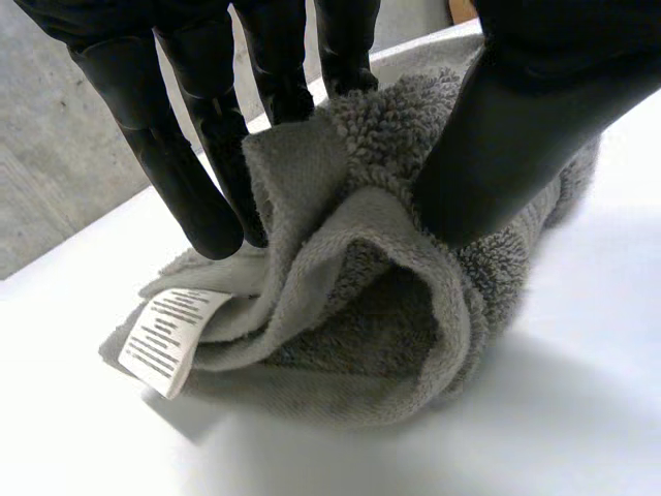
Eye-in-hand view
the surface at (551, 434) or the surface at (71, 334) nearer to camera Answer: surface at (551, 434)
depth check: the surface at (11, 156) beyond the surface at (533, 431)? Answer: yes
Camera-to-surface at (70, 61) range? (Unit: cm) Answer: 55.7
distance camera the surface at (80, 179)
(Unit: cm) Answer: 57.5
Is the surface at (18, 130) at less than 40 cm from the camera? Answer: no
